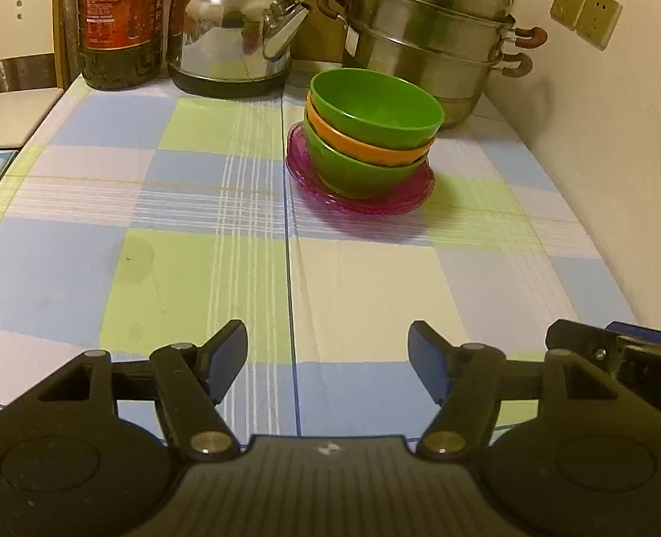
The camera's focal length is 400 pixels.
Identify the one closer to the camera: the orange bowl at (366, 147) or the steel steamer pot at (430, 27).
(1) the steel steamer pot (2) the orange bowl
(2)

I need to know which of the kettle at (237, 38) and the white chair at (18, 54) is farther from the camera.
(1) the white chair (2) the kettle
(1)

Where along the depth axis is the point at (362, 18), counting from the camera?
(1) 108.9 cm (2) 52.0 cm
(2)

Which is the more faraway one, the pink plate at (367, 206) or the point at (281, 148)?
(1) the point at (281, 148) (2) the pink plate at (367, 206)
(1)

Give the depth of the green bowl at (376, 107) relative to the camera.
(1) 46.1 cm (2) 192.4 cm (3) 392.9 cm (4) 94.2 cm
(1)

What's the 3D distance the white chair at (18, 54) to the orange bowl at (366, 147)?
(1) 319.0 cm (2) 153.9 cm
(2)

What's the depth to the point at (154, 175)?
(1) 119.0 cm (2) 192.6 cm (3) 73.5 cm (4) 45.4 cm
(4)

